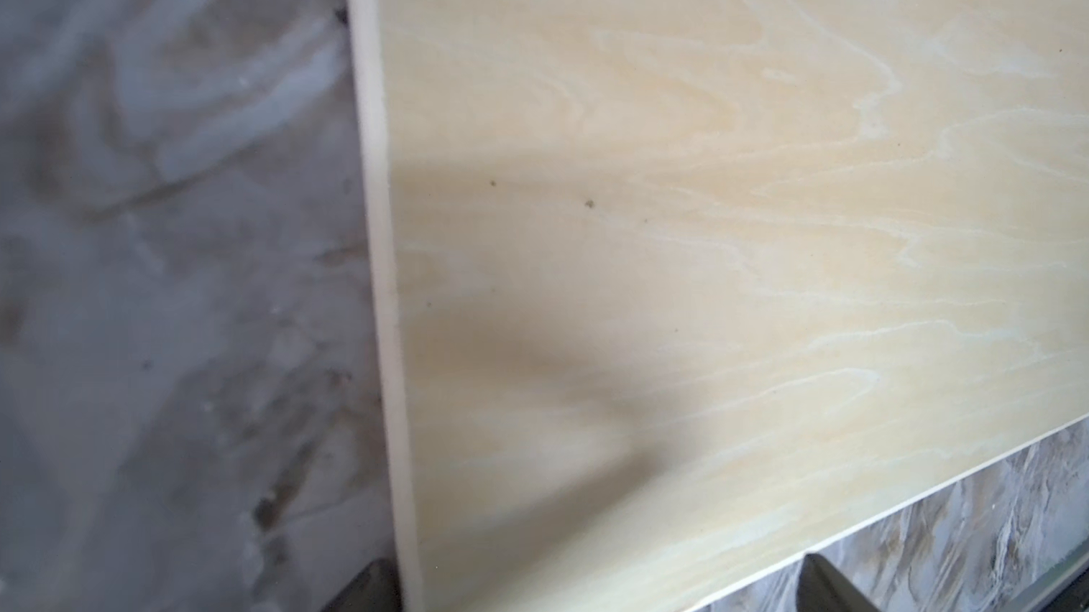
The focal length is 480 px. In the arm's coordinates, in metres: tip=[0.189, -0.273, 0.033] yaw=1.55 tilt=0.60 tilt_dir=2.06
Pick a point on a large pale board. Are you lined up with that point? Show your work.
Large pale board: at (791, 127)
Where the gripper would land if lowered straight down: (563, 524)
Gap right in the picture ≈ 0.054 m
Gap up in the picture ≈ 0.083 m
Picture right, in the arm's axes = (cos(yaw), sin(yaw)) = (cos(1.55), sin(1.55)) = (0.021, 1.000)
Picture up, in the arm's axes = (-sin(yaw), cos(yaw)) = (-1.000, 0.021)
Move = gap right × picture right + gap up × picture up = 0.054 × (0.021, 1.000) + 0.083 × (-1.000, 0.021) = (-0.082, 0.056) m
Goal = tip + move = (0.189, -0.273) + (-0.082, 0.056) = (0.107, -0.217) m
Distance to move = √((-0.082)² + 0.056²) = 0.099 m
Lined up (within 0.02 m)? 0.099 ≥ 0.02, so no
